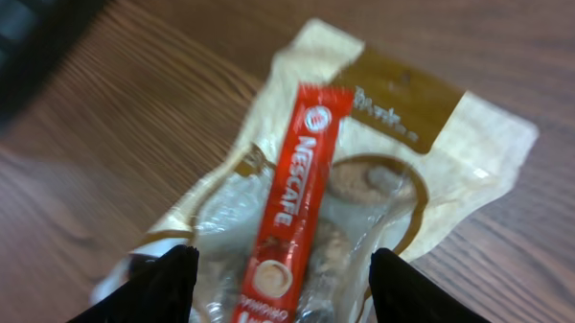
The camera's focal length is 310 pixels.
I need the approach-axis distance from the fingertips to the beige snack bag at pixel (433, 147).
The beige snack bag at pixel (433, 147) is 0.081 m ahead.
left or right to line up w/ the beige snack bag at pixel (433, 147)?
Looks like right.
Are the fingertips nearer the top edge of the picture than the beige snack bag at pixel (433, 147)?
No.
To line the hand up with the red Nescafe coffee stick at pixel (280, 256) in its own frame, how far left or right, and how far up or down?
To center the red Nescafe coffee stick at pixel (280, 256) on the tool axis, the gripper moves 0.002 m to the left and 0.041 m down.
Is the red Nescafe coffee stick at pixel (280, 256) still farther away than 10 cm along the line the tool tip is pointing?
No
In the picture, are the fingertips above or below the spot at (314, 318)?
In the picture, the fingertips are above the spot at (314, 318).
